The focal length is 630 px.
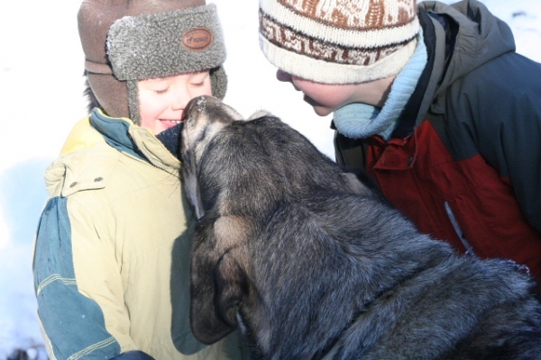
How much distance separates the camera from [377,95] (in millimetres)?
3484

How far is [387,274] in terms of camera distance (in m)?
2.43

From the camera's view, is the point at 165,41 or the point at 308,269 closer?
the point at 308,269

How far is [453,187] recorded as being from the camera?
10.8ft

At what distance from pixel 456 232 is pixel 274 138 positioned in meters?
1.19

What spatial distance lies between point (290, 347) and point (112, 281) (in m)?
0.95

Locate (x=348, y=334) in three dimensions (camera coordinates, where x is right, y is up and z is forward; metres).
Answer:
(0.29, -0.57, 2.34)

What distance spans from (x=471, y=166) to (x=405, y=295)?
1.08m

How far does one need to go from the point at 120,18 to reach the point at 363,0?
3.93ft

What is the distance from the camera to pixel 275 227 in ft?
8.55

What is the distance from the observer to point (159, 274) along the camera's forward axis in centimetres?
308

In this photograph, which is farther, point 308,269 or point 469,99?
point 469,99

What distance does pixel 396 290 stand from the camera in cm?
237

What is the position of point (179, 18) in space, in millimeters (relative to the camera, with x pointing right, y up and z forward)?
(-456, 815, 3193)

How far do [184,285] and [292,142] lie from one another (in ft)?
2.92

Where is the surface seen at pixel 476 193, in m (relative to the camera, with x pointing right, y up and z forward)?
(1.05, -0.07, 3.23)

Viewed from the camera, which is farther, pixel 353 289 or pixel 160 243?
pixel 160 243

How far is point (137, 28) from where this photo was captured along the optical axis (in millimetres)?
3119

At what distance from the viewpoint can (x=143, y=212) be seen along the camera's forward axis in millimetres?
3102

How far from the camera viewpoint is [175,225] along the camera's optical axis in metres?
3.21

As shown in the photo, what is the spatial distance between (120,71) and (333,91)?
1088 mm
